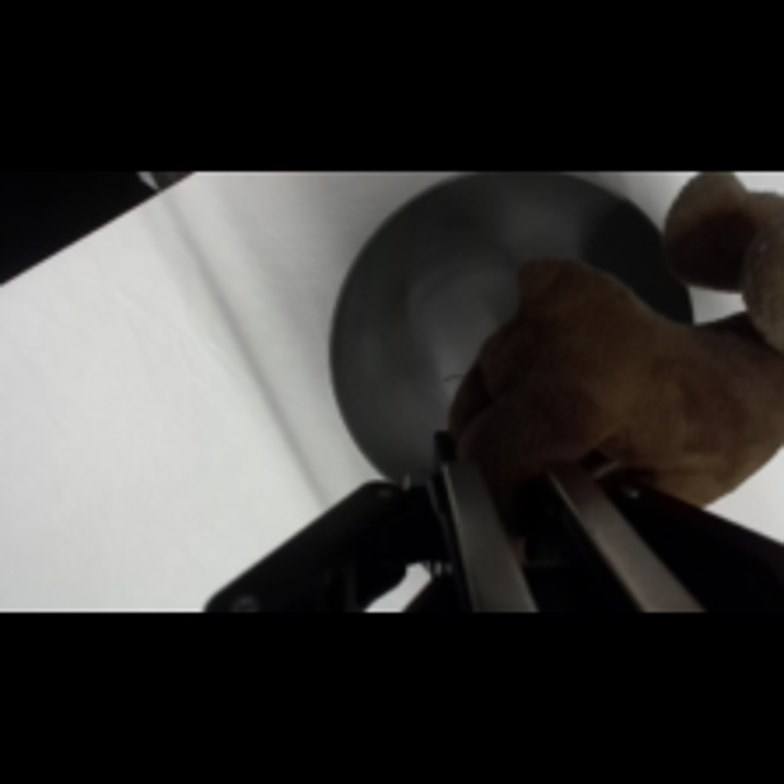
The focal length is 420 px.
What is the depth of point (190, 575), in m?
0.310
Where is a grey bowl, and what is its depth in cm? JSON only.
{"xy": [418, 306], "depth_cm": 25.3}
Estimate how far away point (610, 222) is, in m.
0.203
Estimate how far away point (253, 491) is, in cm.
29.3
